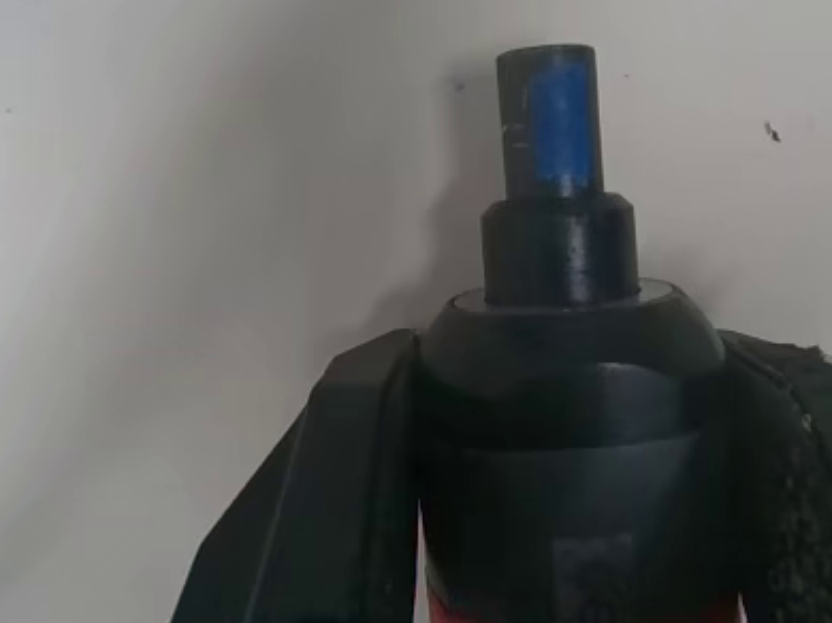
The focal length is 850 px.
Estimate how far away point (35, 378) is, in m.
0.106
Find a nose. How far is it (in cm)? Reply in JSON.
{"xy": [553, 161], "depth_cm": 8.2}
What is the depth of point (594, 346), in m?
0.077
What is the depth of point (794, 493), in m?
0.072
